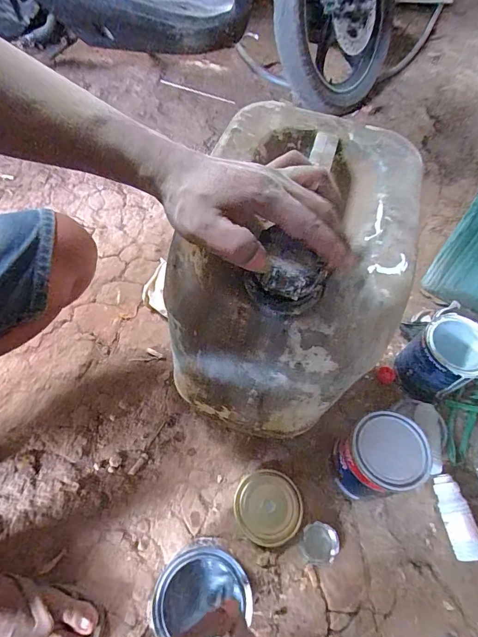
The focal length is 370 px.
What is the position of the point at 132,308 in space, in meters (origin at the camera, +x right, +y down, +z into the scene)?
(-0.212, -0.019, 0.734)

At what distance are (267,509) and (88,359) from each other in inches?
16.03

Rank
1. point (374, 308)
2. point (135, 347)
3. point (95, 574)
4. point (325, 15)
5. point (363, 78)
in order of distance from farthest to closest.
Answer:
point (363, 78), point (325, 15), point (135, 347), point (95, 574), point (374, 308)

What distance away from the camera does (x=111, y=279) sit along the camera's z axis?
77.3 cm

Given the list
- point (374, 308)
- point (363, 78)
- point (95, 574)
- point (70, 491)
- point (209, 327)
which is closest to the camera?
point (374, 308)

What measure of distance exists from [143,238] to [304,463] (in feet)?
1.941

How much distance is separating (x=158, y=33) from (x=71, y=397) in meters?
0.898

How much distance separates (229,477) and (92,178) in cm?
80.4

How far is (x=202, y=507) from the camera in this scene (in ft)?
1.839

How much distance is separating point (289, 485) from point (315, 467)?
54 mm

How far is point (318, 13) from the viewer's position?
3.372 feet

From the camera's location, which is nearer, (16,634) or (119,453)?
(16,634)

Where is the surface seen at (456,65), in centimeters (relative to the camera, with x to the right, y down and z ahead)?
(76.3, -88.5, 133.1)

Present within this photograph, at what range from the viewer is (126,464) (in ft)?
1.952

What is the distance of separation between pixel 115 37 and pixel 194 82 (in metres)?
0.381

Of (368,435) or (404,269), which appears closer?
(404,269)

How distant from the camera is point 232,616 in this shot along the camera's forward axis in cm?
33.4

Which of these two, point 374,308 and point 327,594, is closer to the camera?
point 374,308

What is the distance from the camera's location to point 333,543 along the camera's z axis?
54.5 centimetres

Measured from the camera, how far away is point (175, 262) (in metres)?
0.319

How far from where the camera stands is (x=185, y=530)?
1.777 feet

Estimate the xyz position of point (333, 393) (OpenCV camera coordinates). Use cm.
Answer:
(10.0, 7.9, 39.1)

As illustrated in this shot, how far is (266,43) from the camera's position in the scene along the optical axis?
126.6 centimetres
